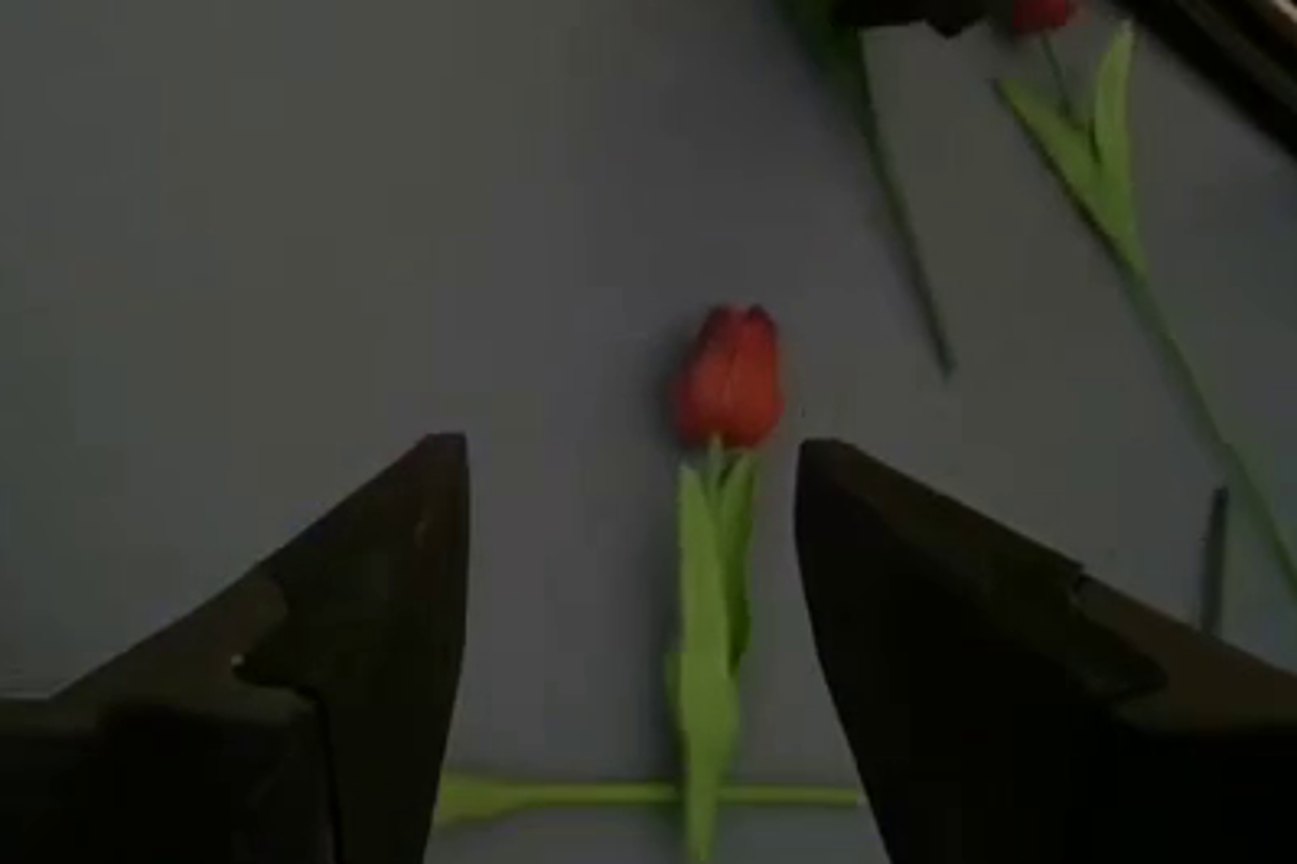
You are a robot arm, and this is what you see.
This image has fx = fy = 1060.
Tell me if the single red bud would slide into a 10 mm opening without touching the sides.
no
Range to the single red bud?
315 mm
